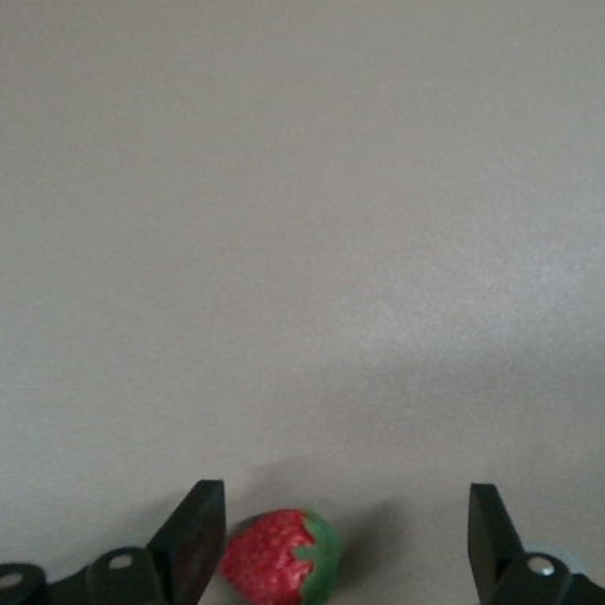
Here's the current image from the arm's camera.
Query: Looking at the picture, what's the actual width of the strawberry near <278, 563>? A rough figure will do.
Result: That'd be about 3cm.
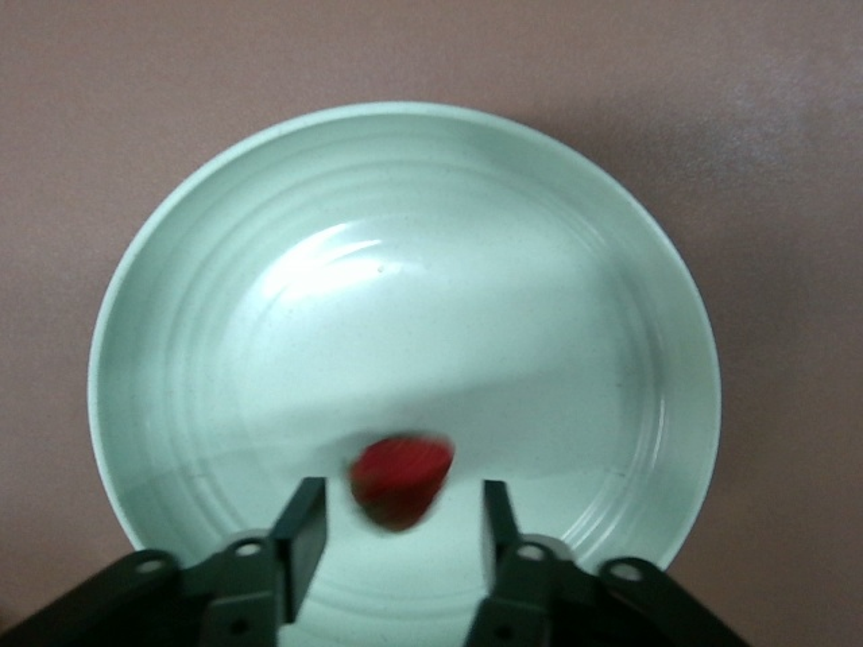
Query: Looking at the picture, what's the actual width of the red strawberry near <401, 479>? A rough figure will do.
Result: That'd be about 3cm.
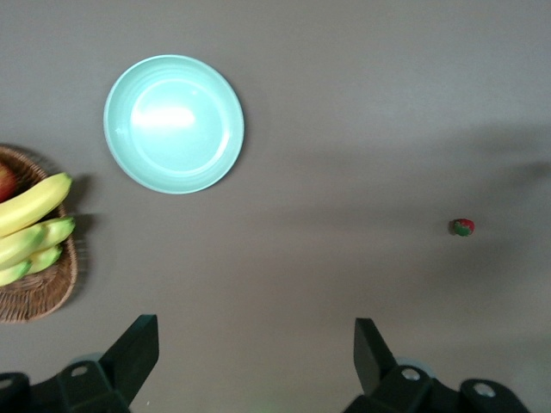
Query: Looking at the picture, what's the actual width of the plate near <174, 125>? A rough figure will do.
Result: That'd be about 20cm.
